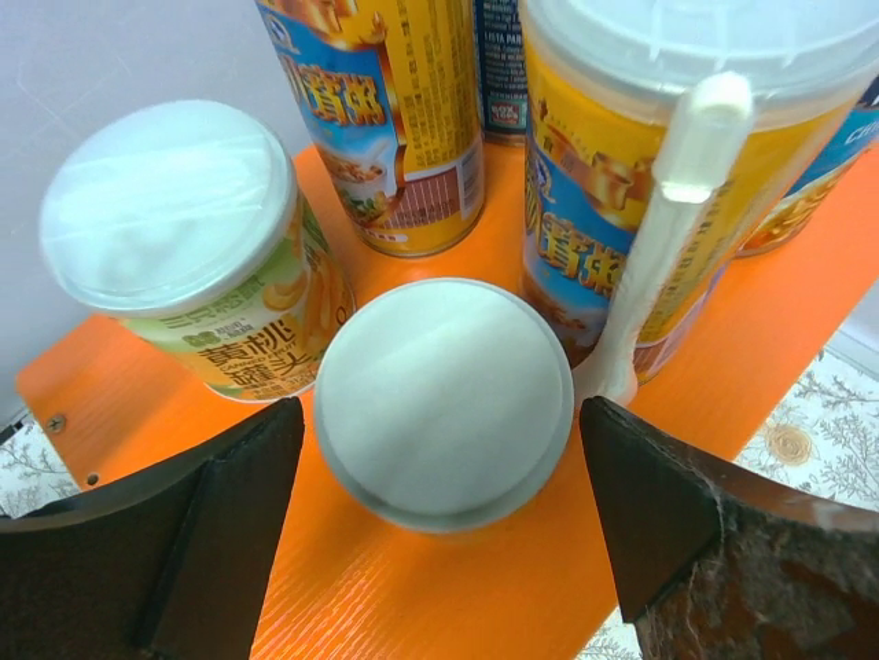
Spin the picture half a turn in its own plane. Which side of the round pale lid at (444, 391) is the round translucent lid at (162, 212) on then, right or left? -> Right
Is it wrong to say that the round translucent lid at (162, 212) sits left of the round pale lid at (444, 391) from the camera's point of view? -> No
